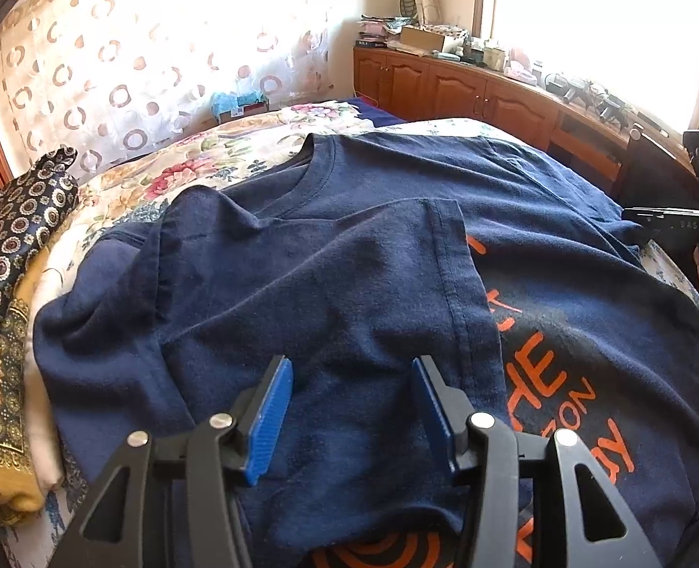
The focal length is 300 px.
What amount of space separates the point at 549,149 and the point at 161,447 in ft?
4.794

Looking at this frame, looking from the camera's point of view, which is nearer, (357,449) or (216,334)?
(357,449)

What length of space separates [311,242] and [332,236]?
0.013 metres

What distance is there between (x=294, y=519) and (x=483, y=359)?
0.343 ft

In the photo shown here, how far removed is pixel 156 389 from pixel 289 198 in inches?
6.13

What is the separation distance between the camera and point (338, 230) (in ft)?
0.599

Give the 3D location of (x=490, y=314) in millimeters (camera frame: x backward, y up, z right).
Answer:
(-137, -15, 71)

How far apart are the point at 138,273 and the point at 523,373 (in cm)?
20.0

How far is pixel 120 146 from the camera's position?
1.268 m

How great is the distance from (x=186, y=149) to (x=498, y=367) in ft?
3.989

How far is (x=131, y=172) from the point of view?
85.7cm

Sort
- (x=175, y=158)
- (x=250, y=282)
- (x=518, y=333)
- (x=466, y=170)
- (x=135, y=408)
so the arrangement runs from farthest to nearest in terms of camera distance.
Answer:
(x=175, y=158), (x=466, y=170), (x=250, y=282), (x=518, y=333), (x=135, y=408)

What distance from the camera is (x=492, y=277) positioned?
0.155 m

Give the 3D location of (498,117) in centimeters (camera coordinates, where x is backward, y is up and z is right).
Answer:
(-111.5, 79.1, 70.2)

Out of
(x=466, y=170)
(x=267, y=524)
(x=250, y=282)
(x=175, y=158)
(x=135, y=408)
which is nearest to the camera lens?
(x=267, y=524)

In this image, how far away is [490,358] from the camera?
0.407ft

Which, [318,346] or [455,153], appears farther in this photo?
[455,153]

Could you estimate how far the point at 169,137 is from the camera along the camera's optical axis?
1.446m

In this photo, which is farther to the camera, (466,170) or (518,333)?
(466,170)

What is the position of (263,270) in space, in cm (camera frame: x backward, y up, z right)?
(-16.4, 0.8, -4.9)

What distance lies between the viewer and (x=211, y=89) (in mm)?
1402

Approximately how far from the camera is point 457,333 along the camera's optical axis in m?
0.133

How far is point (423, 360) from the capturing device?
10.5cm
